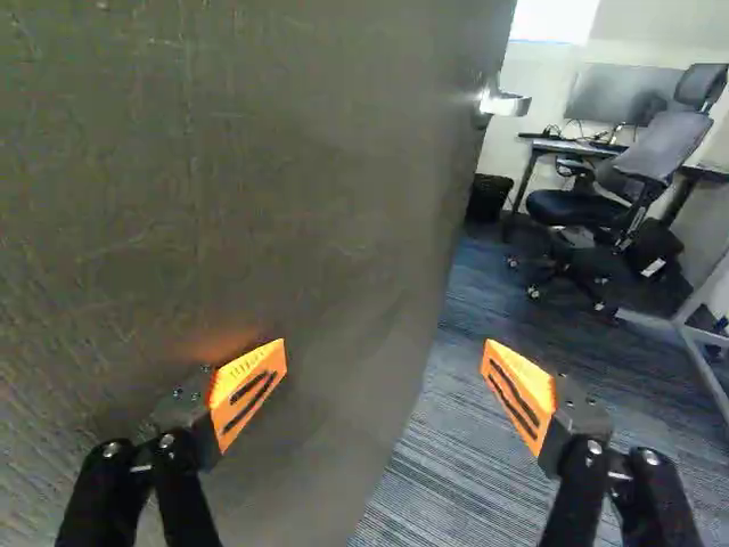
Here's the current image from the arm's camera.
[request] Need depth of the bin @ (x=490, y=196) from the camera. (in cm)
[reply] 253.3
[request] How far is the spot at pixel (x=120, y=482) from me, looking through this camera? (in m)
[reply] 0.095
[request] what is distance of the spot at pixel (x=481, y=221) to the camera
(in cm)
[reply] 265.6
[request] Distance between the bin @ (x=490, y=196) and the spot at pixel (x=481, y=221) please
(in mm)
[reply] 243
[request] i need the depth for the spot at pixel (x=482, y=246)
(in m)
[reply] 2.205
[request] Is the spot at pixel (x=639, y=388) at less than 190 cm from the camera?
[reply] Yes.
